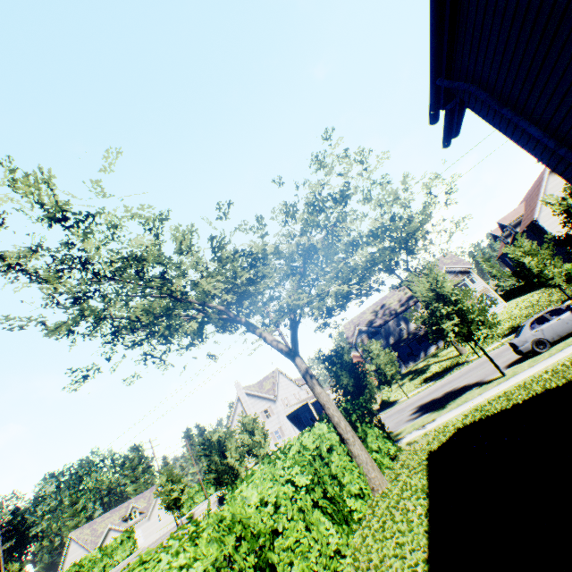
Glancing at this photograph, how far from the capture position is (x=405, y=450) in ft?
44.6

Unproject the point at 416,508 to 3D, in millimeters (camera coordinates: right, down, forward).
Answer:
(3007, 5156, 6613)

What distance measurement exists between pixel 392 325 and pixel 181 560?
43.5 m

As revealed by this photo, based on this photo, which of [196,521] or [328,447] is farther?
[328,447]

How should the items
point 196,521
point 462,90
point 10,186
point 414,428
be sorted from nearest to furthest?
1. point 196,521
2. point 462,90
3. point 10,186
4. point 414,428

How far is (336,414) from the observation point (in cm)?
995

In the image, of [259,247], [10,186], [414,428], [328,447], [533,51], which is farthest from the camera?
[414,428]

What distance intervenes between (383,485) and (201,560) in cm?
666

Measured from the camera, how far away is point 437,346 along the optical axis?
1603 inches

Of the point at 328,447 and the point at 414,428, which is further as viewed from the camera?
the point at 414,428

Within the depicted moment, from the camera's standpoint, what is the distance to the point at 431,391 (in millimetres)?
23375

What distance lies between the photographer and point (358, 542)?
21.5ft

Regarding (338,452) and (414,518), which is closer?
(414,518)

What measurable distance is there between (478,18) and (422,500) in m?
9.70

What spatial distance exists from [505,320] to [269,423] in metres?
35.8

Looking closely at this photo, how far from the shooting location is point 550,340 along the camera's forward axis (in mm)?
14656

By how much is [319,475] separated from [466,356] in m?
26.8

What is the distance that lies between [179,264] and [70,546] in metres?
70.5

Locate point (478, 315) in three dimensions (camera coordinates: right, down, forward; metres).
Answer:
(10.31, 1.60, 15.31)

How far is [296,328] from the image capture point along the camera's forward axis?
37.9 feet

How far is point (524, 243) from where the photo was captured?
24.0 m

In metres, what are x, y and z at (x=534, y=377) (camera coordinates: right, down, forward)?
(10.72, 3.96, 12.36)

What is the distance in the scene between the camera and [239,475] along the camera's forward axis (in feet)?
68.3
